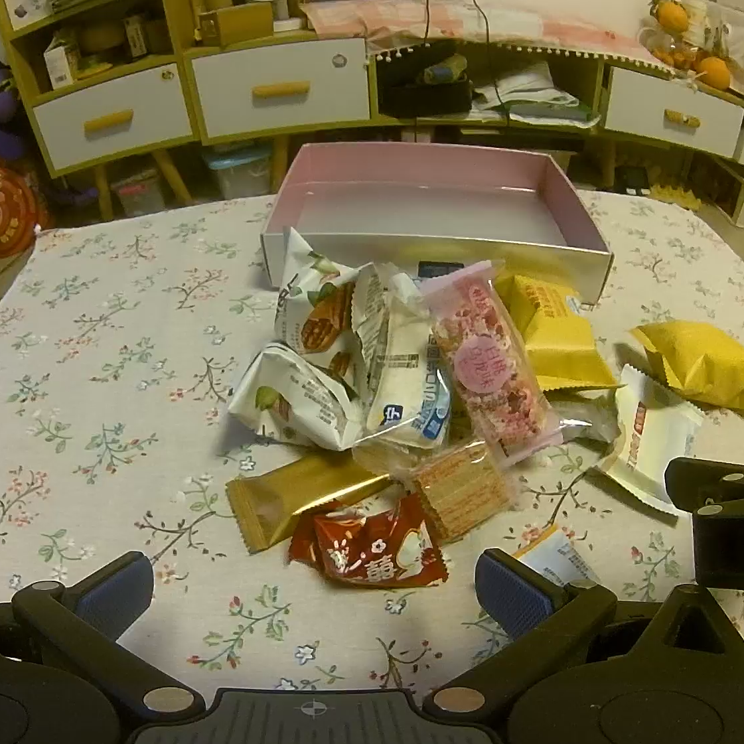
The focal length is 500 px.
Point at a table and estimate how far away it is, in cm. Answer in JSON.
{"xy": [83, 350], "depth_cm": 35.4}
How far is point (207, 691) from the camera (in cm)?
20.0
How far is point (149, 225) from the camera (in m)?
0.461
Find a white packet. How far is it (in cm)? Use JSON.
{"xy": [650, 443], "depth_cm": 23.3}
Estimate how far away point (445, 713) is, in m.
0.058
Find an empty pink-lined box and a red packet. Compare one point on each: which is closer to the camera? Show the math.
Empty pink-lined box: at (574, 197), depth: about 34.7 cm
Red packet: at (372, 552), depth: about 20.1 cm
Compare the depths: 20.1 < 34.7
Answer: red packet
